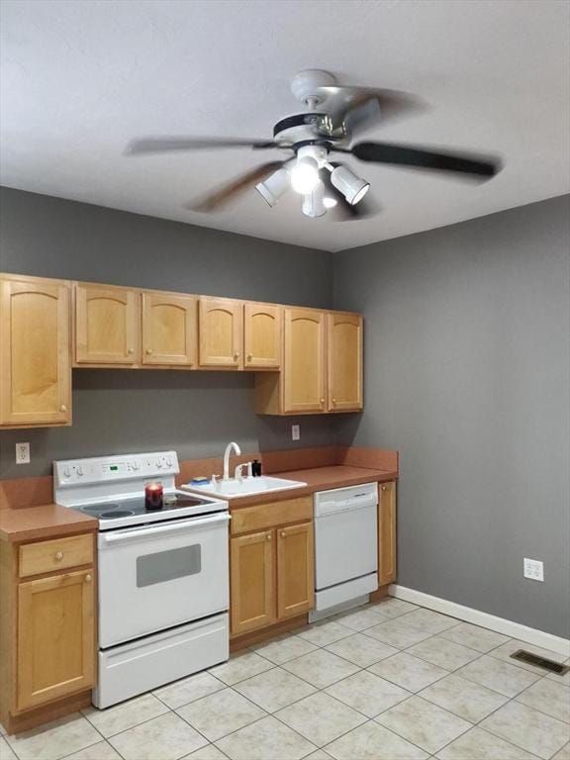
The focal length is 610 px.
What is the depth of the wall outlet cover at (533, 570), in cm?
362.1
